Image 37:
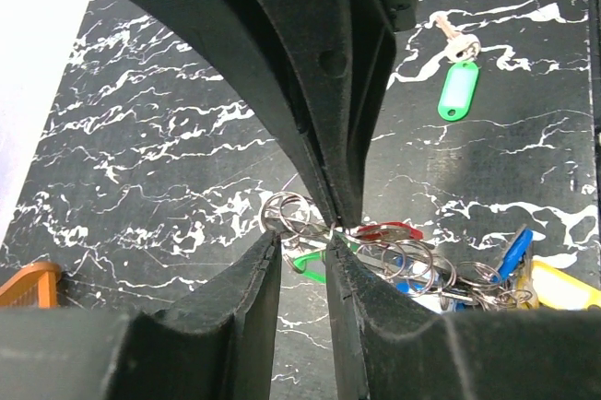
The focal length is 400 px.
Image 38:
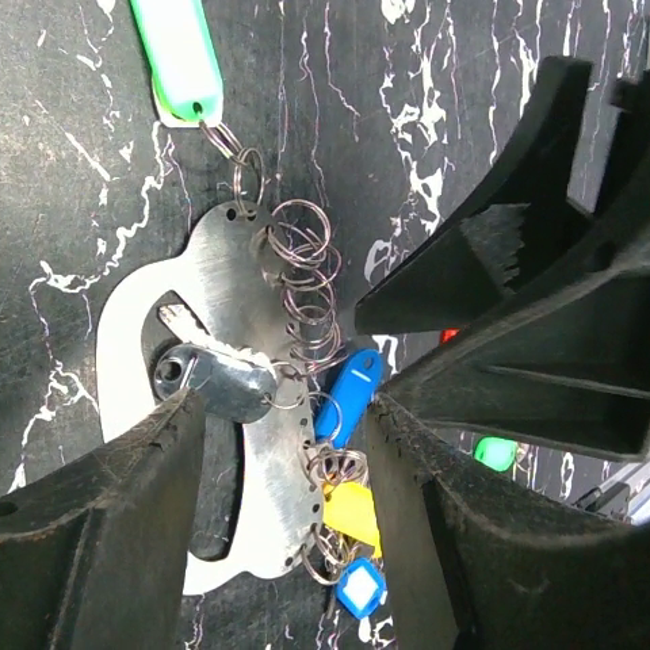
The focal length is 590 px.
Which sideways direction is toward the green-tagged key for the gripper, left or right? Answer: left
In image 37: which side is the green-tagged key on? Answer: right
